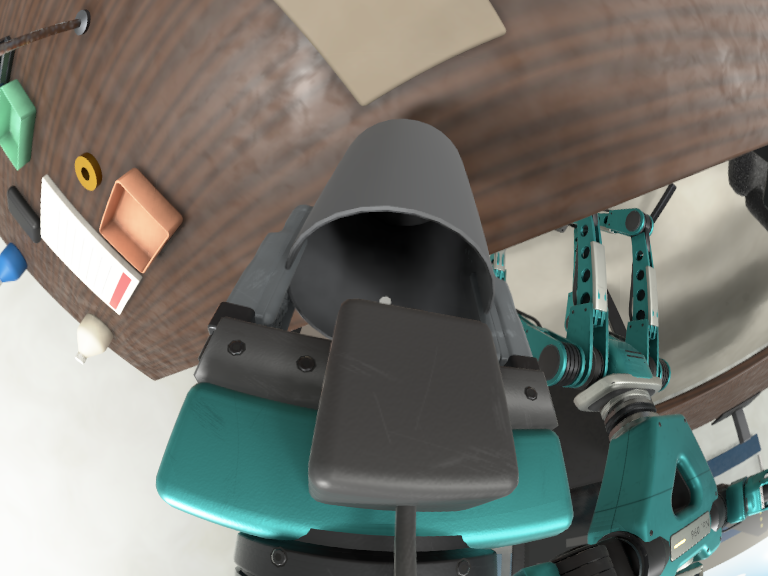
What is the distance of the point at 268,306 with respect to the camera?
0.09m

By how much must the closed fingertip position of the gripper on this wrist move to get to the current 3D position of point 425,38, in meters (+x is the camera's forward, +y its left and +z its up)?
(0.005, -0.027, 0.155)

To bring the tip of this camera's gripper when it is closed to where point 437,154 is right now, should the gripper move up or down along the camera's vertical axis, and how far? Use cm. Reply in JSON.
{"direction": "up", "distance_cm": 3.7}

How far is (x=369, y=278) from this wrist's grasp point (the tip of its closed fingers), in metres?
0.03

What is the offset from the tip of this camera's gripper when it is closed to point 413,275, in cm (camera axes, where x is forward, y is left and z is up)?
(1.8, -1.5, -1.5)

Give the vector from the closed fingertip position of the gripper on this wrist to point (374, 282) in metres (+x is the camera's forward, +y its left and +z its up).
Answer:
(0.014, 0.008, -0.020)

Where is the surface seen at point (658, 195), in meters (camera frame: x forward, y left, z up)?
(0.853, -1.160, 0.391)

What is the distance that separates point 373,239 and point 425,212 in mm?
113

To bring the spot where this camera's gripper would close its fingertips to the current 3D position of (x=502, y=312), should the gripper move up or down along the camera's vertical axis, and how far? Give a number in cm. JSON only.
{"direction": "down", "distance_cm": 3.2}

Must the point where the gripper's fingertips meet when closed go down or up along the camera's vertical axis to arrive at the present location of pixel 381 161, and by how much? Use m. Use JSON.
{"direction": "up", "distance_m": 0.026}

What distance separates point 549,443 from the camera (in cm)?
6.2

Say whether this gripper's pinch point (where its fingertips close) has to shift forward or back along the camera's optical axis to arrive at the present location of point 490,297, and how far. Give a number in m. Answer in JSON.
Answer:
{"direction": "back", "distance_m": 0.051}

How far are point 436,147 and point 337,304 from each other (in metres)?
0.09

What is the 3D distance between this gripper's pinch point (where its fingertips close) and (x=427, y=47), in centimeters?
15.3

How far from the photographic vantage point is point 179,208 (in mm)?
298

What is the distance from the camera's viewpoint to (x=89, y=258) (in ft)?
1.20

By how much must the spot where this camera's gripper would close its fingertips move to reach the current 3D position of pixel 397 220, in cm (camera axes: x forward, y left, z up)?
(5.5, -0.7, 2.5)

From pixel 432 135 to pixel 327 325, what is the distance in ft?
0.36

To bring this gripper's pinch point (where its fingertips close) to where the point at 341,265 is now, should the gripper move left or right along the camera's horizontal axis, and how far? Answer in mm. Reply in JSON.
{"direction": "left", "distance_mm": 25}

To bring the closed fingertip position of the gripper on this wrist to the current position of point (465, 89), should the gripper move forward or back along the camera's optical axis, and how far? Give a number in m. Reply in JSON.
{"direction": "forward", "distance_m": 0.036}
